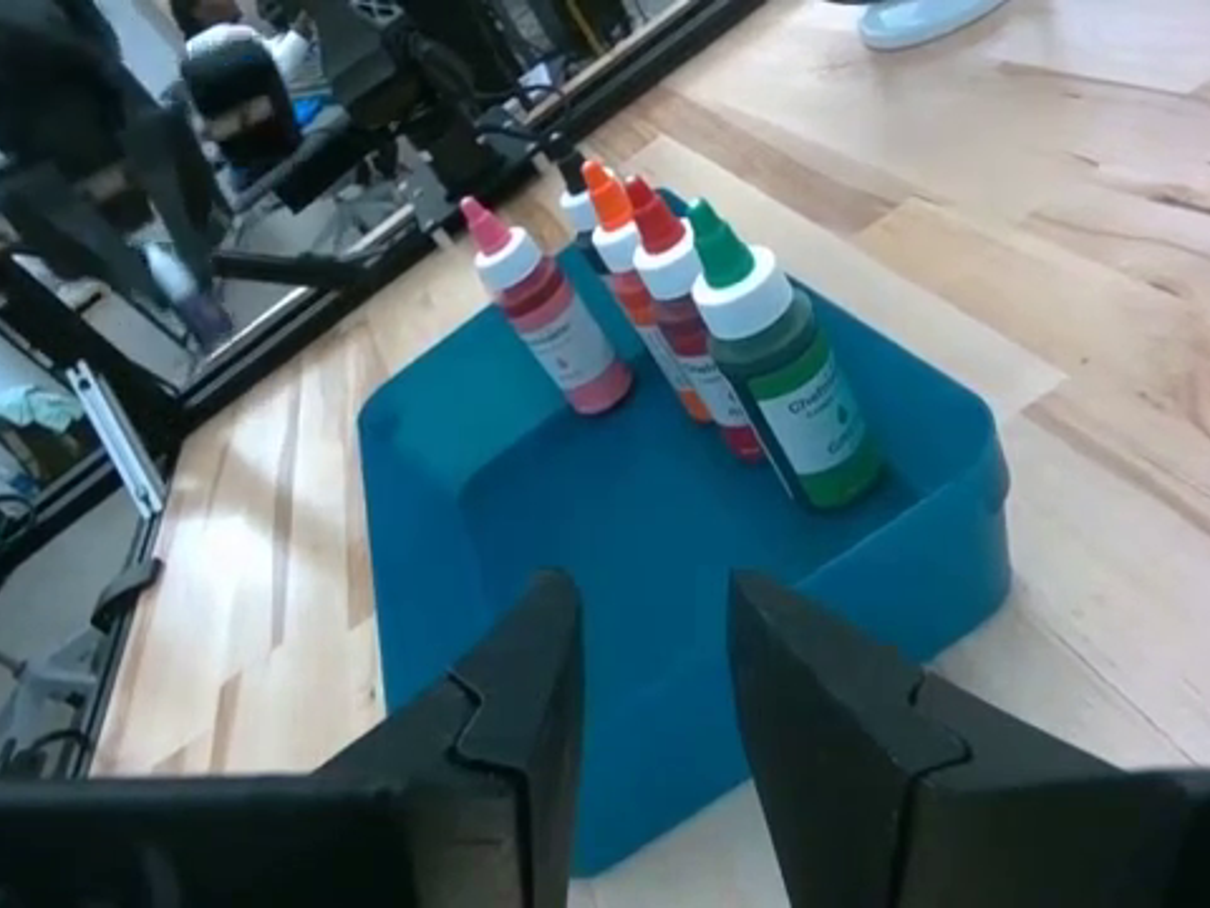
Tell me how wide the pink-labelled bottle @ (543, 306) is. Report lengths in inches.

1.2 in

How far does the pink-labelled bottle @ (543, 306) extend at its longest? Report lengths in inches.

4.7 in

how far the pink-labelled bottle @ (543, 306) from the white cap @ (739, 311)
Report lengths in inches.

5.9 in

